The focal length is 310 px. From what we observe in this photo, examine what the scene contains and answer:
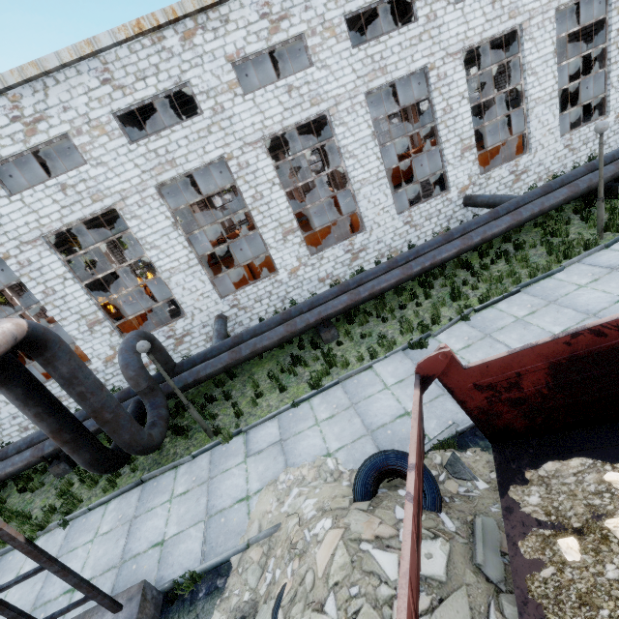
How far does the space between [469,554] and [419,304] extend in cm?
734

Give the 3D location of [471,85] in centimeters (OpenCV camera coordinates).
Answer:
(1945, -2688, 3716)

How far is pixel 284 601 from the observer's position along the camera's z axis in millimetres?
4281

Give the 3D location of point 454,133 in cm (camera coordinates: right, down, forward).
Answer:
(642, -780, 1375)

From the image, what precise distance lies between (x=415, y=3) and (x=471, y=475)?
15845 millimetres

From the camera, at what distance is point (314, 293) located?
13945 mm

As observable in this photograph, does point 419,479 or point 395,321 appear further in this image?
point 395,321

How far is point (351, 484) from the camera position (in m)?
5.96

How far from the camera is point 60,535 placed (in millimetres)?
7965

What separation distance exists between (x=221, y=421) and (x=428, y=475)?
252 inches

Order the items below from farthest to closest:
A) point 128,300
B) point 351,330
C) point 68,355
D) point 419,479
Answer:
point 128,300 → point 351,330 → point 68,355 → point 419,479

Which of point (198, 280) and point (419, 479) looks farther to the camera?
point (198, 280)

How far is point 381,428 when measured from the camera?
6.95 metres

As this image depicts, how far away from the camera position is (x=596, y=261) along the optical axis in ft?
29.4

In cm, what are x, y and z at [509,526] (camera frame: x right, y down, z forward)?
(223, 242, 345)

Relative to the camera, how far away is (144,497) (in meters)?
7.96

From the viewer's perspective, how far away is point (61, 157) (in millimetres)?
17344

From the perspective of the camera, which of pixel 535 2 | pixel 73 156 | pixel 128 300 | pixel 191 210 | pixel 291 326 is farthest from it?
pixel 191 210

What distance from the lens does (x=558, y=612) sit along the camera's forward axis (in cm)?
271

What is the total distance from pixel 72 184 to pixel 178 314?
9.90 m

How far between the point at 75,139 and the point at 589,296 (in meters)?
16.5

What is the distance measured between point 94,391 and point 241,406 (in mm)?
4103

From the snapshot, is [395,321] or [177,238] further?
[177,238]
